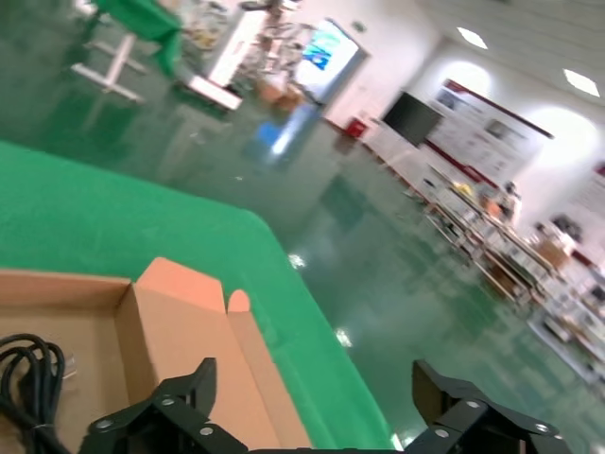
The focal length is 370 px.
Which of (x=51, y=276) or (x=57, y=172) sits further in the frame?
(x=57, y=172)

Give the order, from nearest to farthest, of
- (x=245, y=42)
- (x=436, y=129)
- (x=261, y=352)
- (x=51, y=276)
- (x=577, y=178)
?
(x=51, y=276), (x=261, y=352), (x=245, y=42), (x=577, y=178), (x=436, y=129)

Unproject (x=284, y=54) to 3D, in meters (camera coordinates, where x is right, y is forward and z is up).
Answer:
(-0.301, 5.431, 2.572)

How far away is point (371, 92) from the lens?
6532 millimetres

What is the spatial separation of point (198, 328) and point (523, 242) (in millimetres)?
4763

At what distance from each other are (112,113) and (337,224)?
2.039 m

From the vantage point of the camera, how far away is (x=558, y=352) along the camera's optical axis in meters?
3.810

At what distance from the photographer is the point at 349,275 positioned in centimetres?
273.1

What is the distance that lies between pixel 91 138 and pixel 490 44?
5756mm

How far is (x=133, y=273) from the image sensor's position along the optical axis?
0.527m

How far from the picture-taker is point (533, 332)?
3961 millimetres

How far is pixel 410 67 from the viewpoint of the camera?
646.4 centimetres

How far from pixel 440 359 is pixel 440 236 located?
10.253 ft

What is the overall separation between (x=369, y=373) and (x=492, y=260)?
343.2 cm

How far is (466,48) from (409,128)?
1.657 meters

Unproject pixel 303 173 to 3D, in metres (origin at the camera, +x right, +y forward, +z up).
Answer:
(-0.006, 4.084, 0.610)

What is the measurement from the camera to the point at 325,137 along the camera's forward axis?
19.930 feet

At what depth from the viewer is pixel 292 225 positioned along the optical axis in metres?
2.896

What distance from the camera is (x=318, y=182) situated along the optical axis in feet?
13.503

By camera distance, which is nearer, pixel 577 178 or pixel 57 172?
pixel 57 172

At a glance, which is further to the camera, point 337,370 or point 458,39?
point 458,39

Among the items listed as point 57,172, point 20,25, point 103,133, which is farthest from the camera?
point 20,25

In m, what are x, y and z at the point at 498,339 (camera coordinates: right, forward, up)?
(1.753, 3.318, -0.994)
